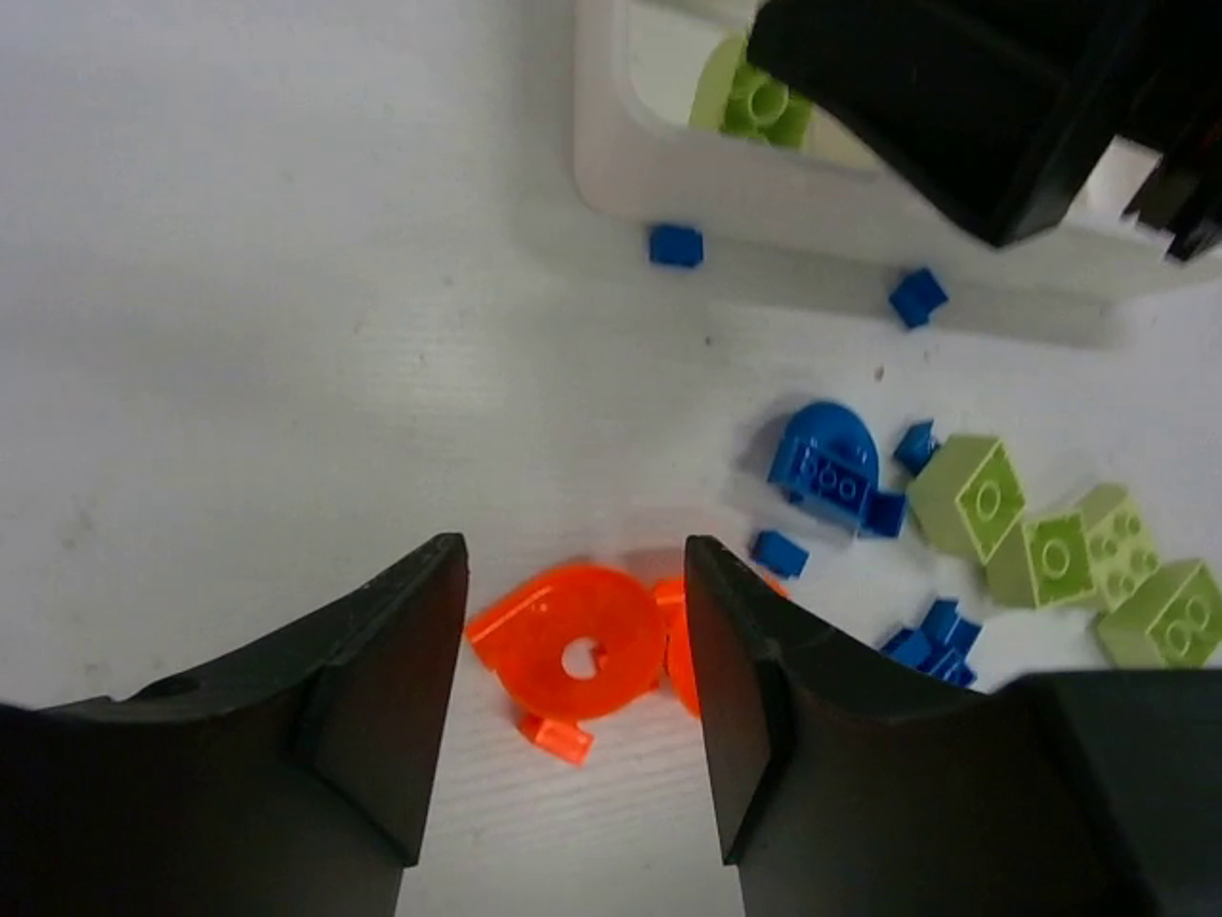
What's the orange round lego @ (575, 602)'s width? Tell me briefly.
Probably around 48 millimeters.
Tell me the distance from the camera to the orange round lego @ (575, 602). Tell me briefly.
It's about 216 millimeters away.
